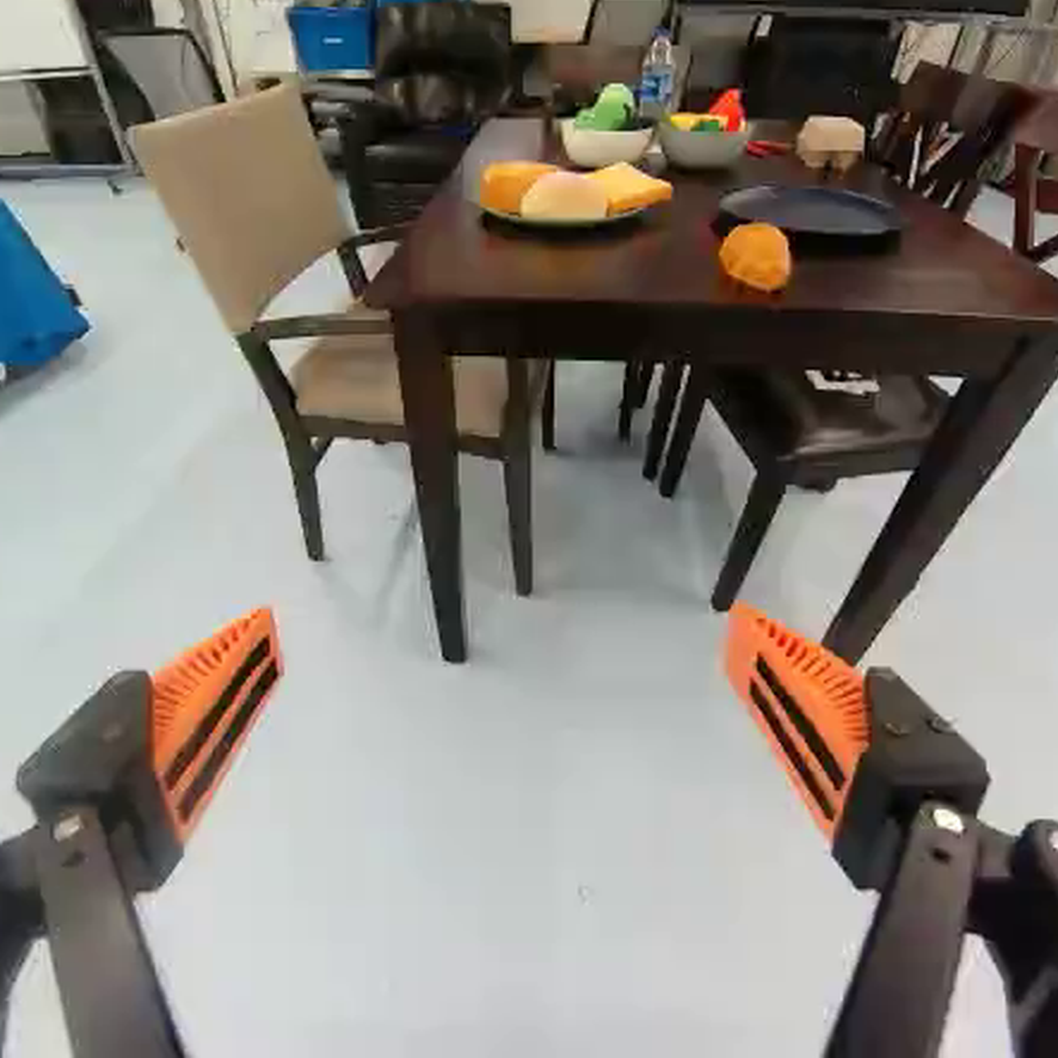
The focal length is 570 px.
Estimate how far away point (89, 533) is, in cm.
138.0
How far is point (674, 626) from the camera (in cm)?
115.3
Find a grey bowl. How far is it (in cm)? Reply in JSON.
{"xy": [689, 149], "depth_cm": 98.1}
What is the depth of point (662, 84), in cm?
98.9
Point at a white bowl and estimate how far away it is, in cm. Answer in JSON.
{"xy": [588, 149], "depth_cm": 99.0}
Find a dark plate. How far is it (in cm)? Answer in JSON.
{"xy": [844, 211], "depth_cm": 83.0}
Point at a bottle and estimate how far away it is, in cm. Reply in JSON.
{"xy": [657, 77], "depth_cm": 98.6}
